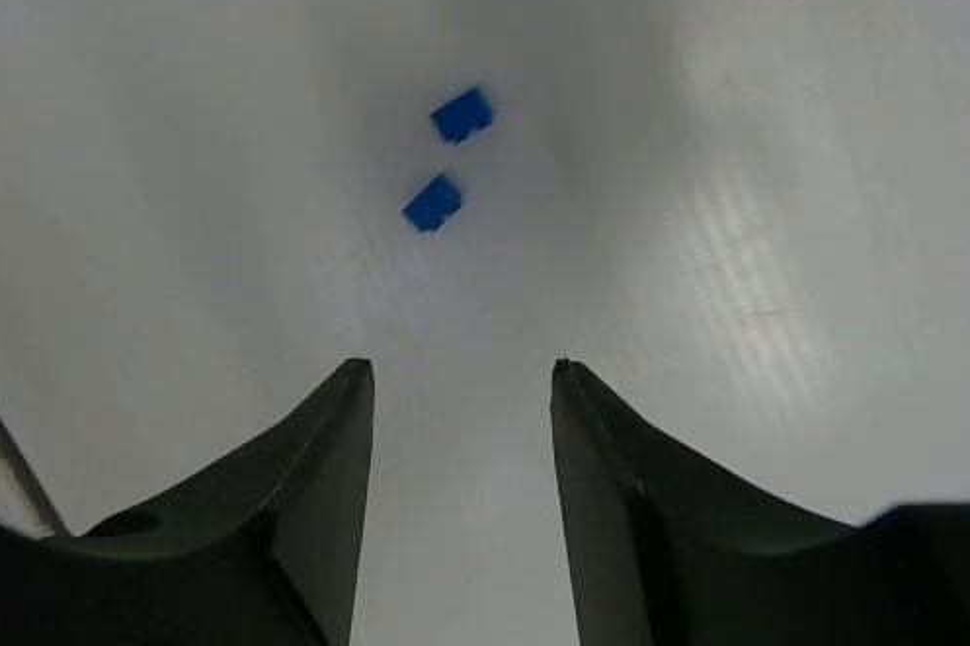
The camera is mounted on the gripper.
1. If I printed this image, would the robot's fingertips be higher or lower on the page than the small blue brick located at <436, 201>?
In the image, the robot's fingertips appear lower than the small blue brick located at <436, 201>.
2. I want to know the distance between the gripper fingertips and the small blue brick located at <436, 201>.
The gap is 9.1 centimetres.
